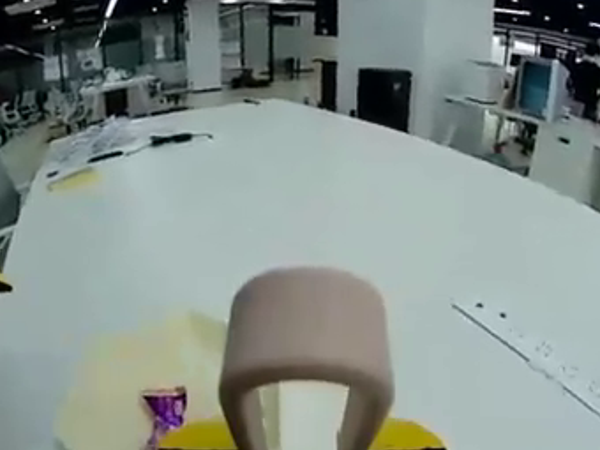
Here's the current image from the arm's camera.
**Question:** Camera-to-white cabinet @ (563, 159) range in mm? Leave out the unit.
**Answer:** 1776

